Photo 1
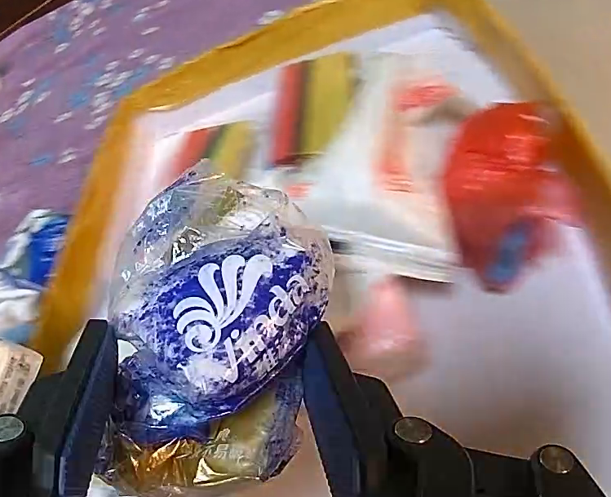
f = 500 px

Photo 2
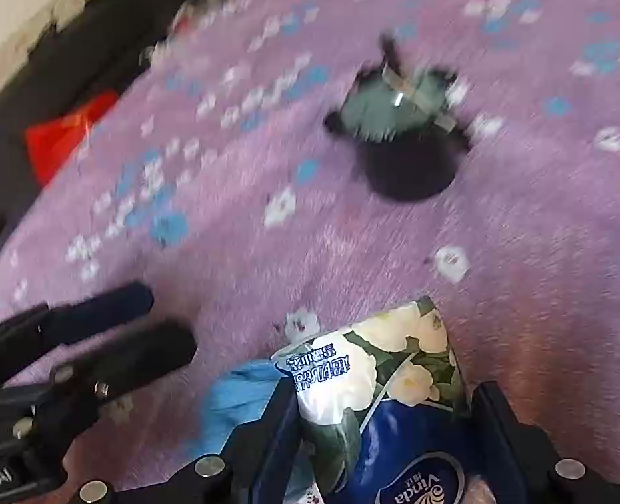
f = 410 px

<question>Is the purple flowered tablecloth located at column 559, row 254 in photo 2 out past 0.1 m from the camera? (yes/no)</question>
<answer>yes</answer>
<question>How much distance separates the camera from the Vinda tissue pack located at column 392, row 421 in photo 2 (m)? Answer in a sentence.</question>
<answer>In camera coordinates, the Vinda tissue pack located at column 392, row 421 in photo 2 has a depth of 0.105 m.</answer>
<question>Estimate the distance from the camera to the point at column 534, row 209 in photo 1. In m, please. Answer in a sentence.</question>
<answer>Relative to the camera, the point at column 534, row 209 in photo 1 sits at a depth of 0.151 m.</answer>
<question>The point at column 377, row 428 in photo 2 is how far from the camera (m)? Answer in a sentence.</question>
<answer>The point at column 377, row 428 in photo 2 has a depth from the camera of 0.105 m.</answer>
